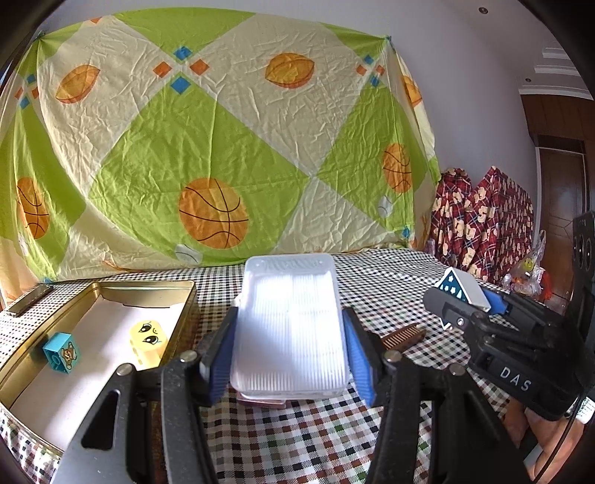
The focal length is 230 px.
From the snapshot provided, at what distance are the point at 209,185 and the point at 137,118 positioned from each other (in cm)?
23.9

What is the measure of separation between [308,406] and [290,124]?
540 mm

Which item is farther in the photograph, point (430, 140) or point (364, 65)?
point (430, 140)

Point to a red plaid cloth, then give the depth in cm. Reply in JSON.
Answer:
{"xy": [480, 219], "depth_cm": 65.1}

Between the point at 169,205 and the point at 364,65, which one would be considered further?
the point at 364,65

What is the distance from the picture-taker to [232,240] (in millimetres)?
497

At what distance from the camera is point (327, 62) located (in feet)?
1.52

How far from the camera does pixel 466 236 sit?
685mm

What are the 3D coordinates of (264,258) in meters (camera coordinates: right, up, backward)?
(-0.015, -0.002, -0.130)

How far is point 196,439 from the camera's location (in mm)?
40

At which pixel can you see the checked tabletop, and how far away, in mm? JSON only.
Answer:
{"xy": [297, 439], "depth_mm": 131}

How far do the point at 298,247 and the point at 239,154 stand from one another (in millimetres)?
265

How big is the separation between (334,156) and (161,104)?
43.8 centimetres

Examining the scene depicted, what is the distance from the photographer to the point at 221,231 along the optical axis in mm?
480

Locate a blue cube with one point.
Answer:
[61,352]

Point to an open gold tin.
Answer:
[186, 293]

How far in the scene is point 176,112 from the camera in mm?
373

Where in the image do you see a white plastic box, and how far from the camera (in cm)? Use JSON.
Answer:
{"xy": [291, 327], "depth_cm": 10.3}

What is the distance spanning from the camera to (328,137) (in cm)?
51.9

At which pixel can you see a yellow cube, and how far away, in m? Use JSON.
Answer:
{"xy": [146, 335], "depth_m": 0.192}

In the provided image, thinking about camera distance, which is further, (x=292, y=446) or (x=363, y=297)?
(x=363, y=297)

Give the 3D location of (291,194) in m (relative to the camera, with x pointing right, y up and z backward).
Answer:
(0.002, 0.142, -0.521)

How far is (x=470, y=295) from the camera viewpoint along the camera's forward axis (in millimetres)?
121
